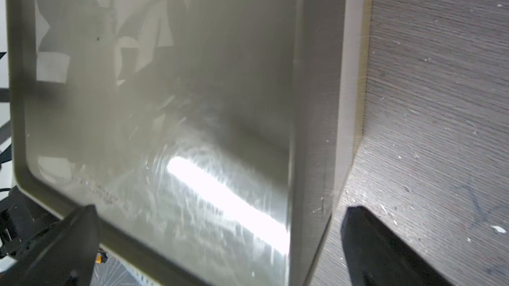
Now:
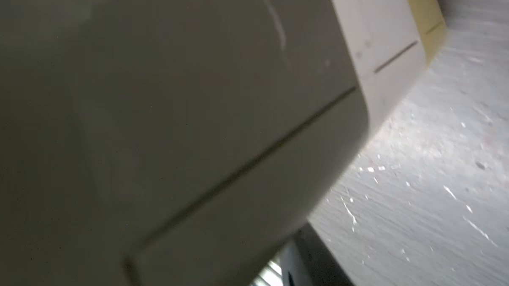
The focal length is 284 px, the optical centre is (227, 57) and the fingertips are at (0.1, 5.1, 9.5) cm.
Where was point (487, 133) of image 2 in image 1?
[414, 165]
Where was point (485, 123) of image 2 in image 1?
[414, 158]
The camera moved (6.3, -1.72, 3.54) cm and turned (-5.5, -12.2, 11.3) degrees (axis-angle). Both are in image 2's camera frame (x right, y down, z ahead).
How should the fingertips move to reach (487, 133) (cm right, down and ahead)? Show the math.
In image 1: (414, 165)
Lens distortion: small
Without the rotation = (414, 165) rotated by (5.5, 12.2, -11.3) degrees = (528, 102)
Shift in x = 528 - 487 = 41 px
Pixels from centre = 528 - 227 = 301 px
Depth = (focal length * move right - pixels from centre * move ahead) / shift = (284 * 6.3 - 301 * 3.54) / 41 = (1789.2 - 1065.54) / 41 = 723.66 / 41 = 17.7 cm
Right of the camera ≈ 16.3 cm
Down from the camera ≈ 4.4 cm
From the fingertips = (right, down, depth) - fingertips = (16.3, 4.4, 17.7) - (0.1, 5.1, 9.5) = (16.2, -0.7, 8.2) cm
Between the fingers? no
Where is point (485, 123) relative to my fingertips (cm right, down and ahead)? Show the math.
In image 1: (414, 158)
Lens distortion: small
Without the rotation = (414, 158) rotated by (5.5, 12.2, -11.3) degrees = (527, 94)
Shift in x = 527 - 485 = 42 px
Pixels from centre = 527 - 227 = 300 px
Depth = (focal length * move right - pixels from centre * move ahead) / shift = (284 * 6.3 - 300 * 3.54) / 42 = (1789.2 - 1062) / 42 = 727.2 / 42 = 17.3 cm
Right of the camera ≈ 15.8 cm
Down from the camera ≈ 3.8 cm
From the fingertips = (right, down, depth) - fingertips = (15.8, 3.8, 17.3) - (0.1, 5.1, 9.5) = (15.7, -1.3, 7.8) cm
Between the fingers? no
